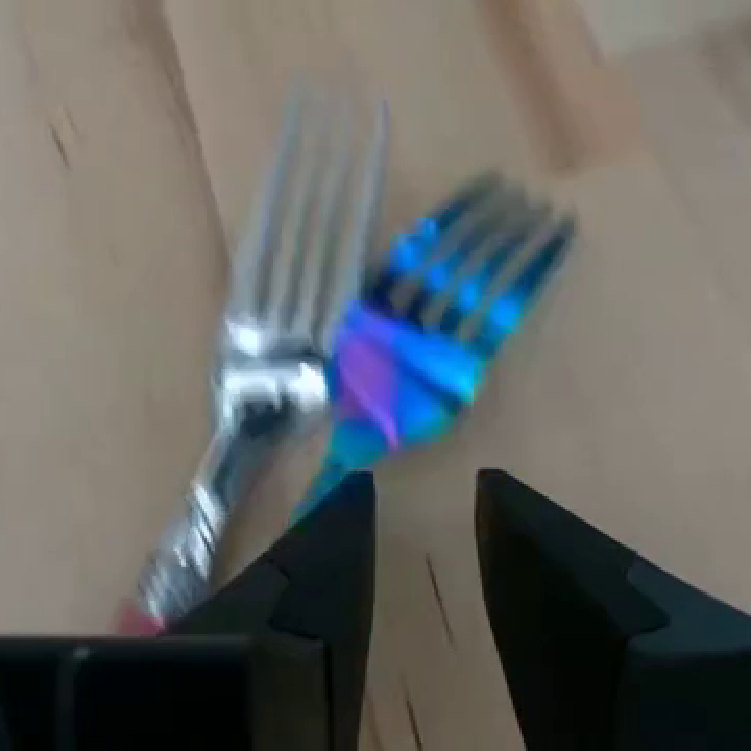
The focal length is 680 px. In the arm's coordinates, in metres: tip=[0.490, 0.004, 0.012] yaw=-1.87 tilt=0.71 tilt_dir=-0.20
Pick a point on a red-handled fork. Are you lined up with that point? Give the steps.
Red-handled fork: at (255, 397)
Going straight down, the gripper lands at: (432, 507)
Gap right in the picture ≈ -0.031 m
Gap up in the picture ≈ 0.019 m
Picture right, in the arm's axes = (cos(yaw), sin(yaw)) = (cos(-1.87), sin(-1.87)) = (-0.295, -0.956)
Picture up, in the arm's axes = (-sin(yaw), cos(yaw)) = (0.956, -0.295)
Move = gap right · picture right + gap up · picture up = -0.031 · (-0.295, -0.956) + 0.019 · (0.956, -0.295) = (0.027, 0.024) m
Goal = tip + move = (0.490, 0.004) + (0.027, 0.024) = (0.517, 0.028) m
Length of the move = √(0.027² + 0.024²) = 0.036 m
Lined up (within 0.02 m)? 0.036 ≥ 0.02, so no
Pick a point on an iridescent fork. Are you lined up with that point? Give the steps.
Iridescent fork: at (428, 345)
Going straight down, the gripper lands at: (432, 507)
Gap right in the picture ≈ 0.000 m
Gap up in the picture ≈ 0.025 m
Picture right, in the arm's axes = (cos(yaw), sin(yaw)) = (cos(-1.87), sin(-1.87)) = (-0.295, -0.956)
Picture up, in the arm's axes = (-sin(yaw), cos(yaw)) = (0.956, -0.295)
Move = gap right · picture right + gap up · picture up = 0.000 · (-0.295, -0.956) + 0.025 · (0.956, -0.295) = (0.024, -0.007) m
Goal = tip + move = (0.490, 0.004) + (0.024, -0.007) = (0.514, -0.003) m
Length of the move = √(0.024² + (-0.007)²) = 0.025 m
Lined up (within 0.02 m)? 0.025 ≥ 0.02, so no
